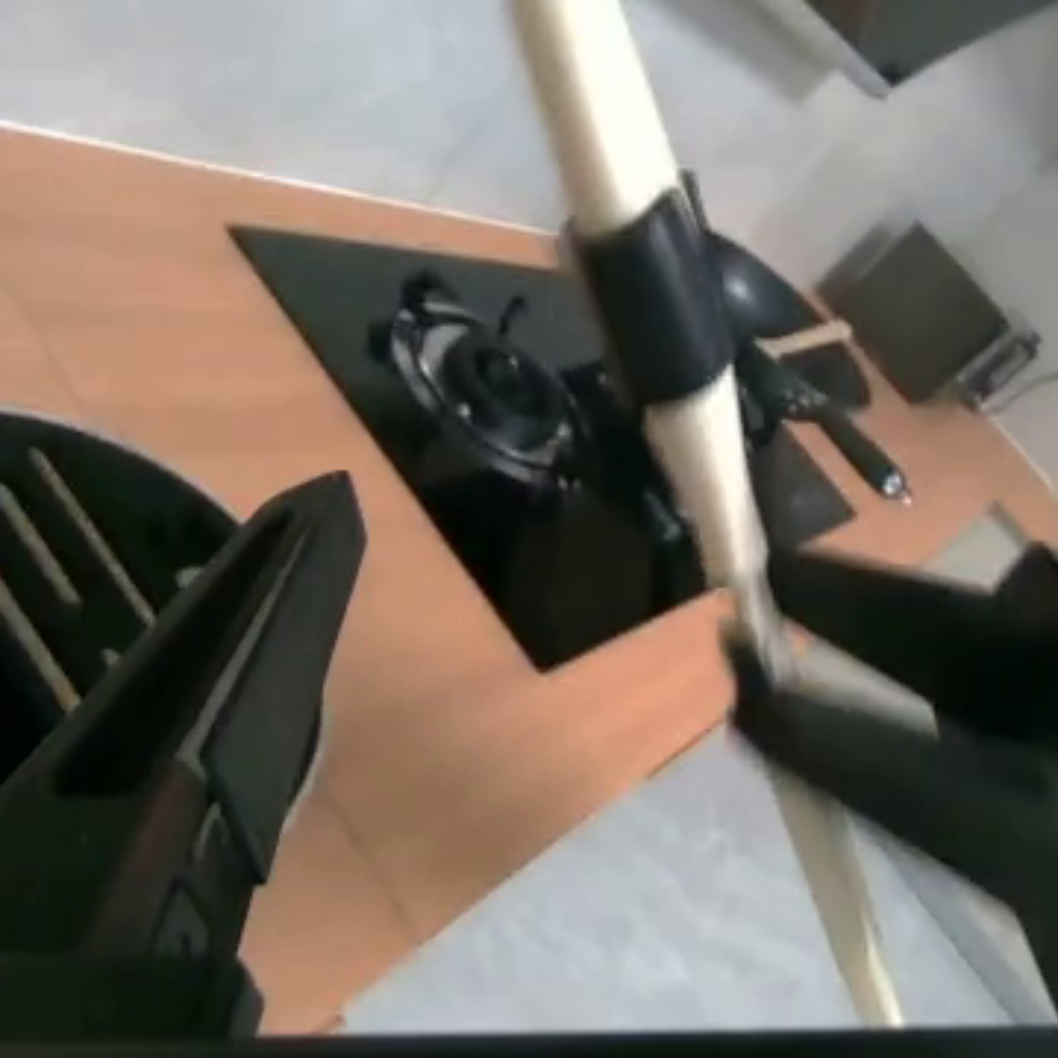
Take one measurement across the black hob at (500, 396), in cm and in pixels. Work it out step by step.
Physical span ≈ 39.3 cm
Edge pixels: (395, 248), (655, 615)
Span in pixels = √((655 − 395)² + (615 − 248)²) = 450 px
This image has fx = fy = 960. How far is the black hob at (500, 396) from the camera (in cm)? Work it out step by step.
Depth = focal length × physical span ÷ span in pixels = 960 × 39.3 ÷ 450 = 83.8 cm
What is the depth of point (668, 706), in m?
0.70
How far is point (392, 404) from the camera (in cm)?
69.7
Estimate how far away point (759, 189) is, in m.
1.23
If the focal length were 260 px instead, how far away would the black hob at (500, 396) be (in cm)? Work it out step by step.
Depth = focal length × physical span ÷ span in pixels = 260 × 39.3 ÷ 450 = 22.7 cm
